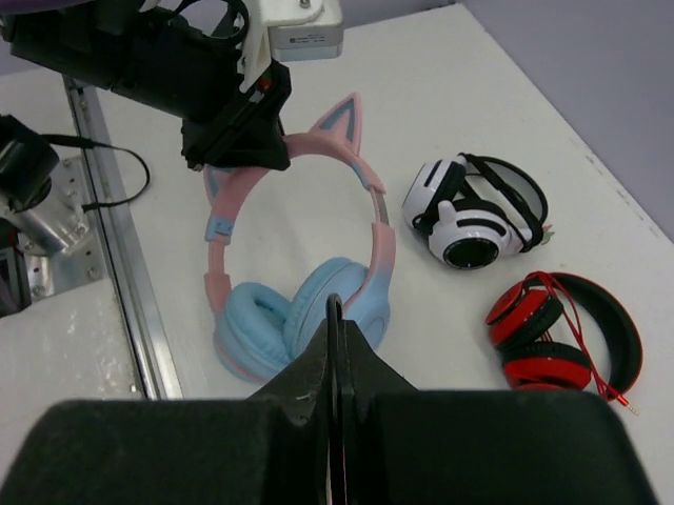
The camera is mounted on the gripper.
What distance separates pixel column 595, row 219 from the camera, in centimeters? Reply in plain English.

I'd say 60.2cm.

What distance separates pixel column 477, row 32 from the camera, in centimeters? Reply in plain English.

I'd say 77.5cm.

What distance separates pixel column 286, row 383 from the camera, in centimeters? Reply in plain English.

I'd say 8.6cm.

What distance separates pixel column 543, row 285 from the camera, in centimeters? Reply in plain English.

I'd say 50.4cm.

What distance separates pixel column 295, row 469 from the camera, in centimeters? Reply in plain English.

I'd say 4.7cm.

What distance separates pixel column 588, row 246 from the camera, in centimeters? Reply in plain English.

I'd say 58.0cm.

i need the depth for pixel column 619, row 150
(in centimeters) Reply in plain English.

Close to 62.2cm.

